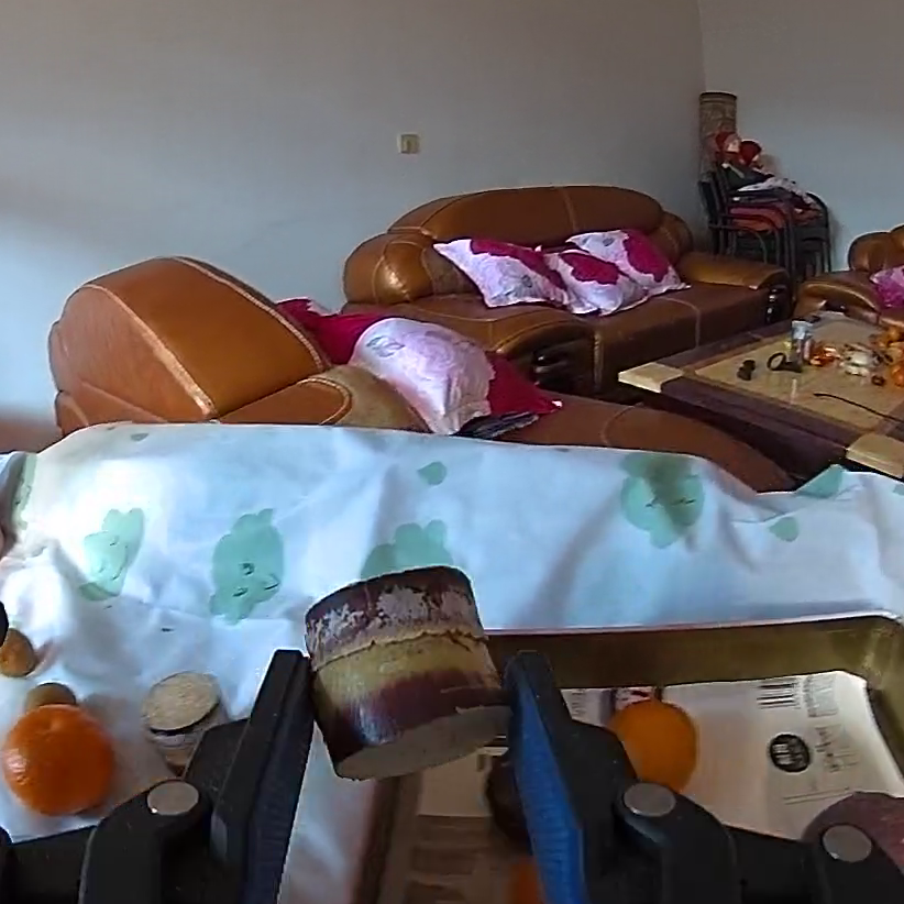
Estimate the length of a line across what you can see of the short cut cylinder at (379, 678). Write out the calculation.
Real size ≈ 3.1 cm
Edges: (313, 698), (489, 646)
Apparent size = √((489 − 313)² + (698 − 646)²) = 184 px
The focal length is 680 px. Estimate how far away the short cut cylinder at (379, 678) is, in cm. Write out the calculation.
Depth = focal length × real size ÷ apparent size = 680 × 3.1 ÷ 184 = 11.5 cm
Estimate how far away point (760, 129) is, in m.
3.47
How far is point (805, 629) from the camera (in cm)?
22.1
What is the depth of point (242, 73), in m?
2.14
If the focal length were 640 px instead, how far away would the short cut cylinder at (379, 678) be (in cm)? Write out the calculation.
Depth = focal length × real size ÷ apparent size = 640 × 3.1 ÷ 184 = 10.8 cm
